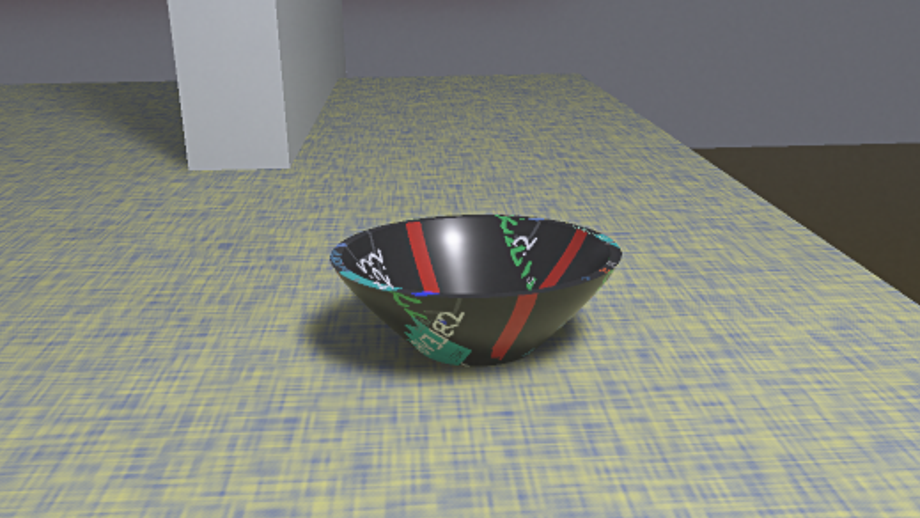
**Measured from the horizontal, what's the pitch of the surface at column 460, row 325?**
51 degrees.

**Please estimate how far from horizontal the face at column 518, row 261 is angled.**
50 degrees.

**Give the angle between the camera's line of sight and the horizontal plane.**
17 degrees.

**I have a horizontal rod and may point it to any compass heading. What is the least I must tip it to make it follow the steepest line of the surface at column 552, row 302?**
57 degrees.

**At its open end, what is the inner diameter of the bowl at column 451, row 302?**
117 mm.

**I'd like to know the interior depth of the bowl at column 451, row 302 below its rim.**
40 mm.

